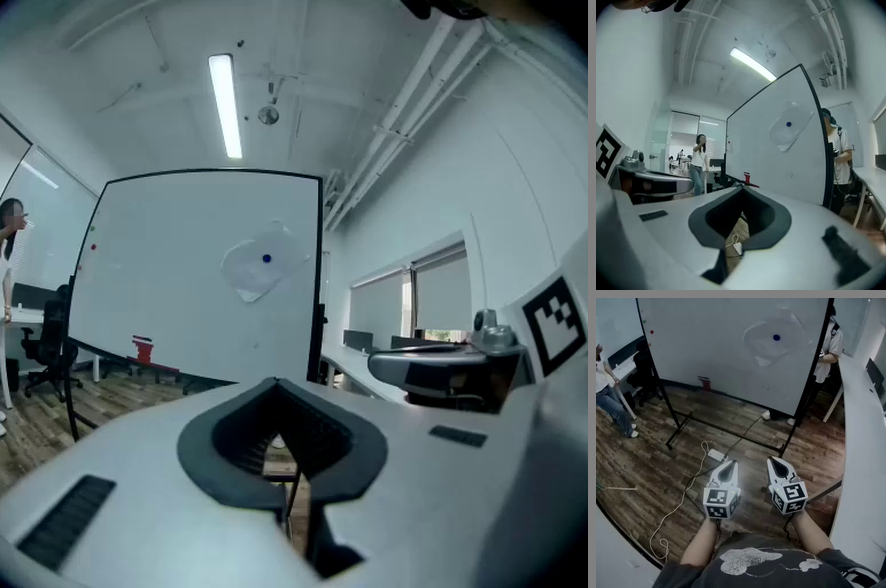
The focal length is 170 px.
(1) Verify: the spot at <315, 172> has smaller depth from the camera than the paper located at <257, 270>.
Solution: No
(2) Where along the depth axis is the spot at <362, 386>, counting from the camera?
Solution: Roughly 0.96 metres
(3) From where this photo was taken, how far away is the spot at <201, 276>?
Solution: Roughly 0.56 metres
